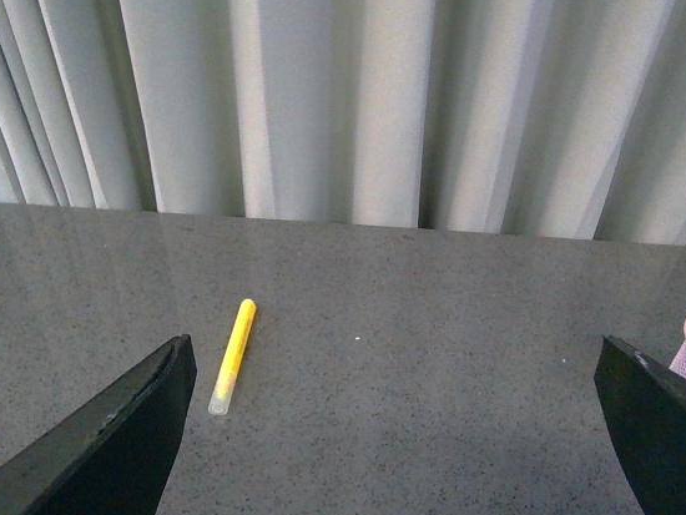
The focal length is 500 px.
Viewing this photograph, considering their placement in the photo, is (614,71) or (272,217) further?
(272,217)

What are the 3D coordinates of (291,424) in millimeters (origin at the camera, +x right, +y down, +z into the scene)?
(-40, 129, 387)

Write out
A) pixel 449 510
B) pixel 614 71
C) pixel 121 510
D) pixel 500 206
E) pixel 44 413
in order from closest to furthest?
pixel 121 510, pixel 449 510, pixel 44 413, pixel 614 71, pixel 500 206

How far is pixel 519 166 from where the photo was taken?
2.129 ft

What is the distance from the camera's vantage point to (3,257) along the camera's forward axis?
57.3cm

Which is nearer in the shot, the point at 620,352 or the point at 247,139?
the point at 620,352

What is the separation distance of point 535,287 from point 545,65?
0.261 metres

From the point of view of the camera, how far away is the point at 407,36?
531mm

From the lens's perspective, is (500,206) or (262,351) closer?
(262,351)

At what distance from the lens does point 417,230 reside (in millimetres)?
669

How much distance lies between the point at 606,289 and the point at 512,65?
0.904 ft

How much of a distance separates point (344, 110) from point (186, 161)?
21.3cm

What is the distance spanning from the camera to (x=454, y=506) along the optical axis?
335 millimetres

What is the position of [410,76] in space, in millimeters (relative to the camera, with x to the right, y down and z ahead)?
(76, -203, 556)

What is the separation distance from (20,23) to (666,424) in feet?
2.150

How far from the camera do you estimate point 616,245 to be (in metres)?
0.658

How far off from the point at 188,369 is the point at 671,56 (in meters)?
0.691

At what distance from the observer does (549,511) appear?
1.100 ft

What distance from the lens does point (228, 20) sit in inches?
21.69

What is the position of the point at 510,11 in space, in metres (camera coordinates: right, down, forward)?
(0.176, -0.258, 0.514)

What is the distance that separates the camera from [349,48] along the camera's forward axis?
1.875 feet

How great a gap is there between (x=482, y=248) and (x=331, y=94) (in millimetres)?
269

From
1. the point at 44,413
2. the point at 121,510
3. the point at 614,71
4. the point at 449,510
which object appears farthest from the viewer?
the point at 614,71
